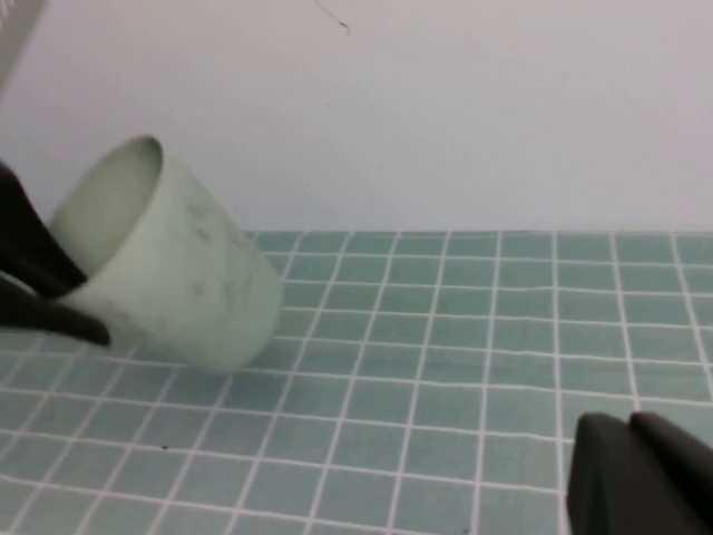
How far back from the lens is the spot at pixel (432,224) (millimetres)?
approximately 651mm

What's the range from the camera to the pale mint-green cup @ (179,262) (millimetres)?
approximately 288mm

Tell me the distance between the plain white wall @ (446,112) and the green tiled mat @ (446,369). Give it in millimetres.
approximately 224mm

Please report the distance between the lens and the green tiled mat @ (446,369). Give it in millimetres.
approximately 500mm

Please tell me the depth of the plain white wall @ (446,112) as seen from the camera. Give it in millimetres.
approximately 577mm

